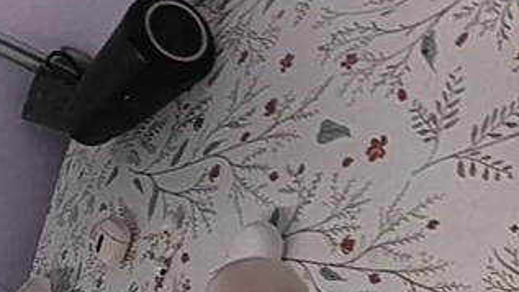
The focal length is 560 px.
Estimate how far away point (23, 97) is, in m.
0.846
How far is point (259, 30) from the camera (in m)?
0.493
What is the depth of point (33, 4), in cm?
70.3
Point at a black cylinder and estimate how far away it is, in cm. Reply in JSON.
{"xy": [159, 51], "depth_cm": 48.8}
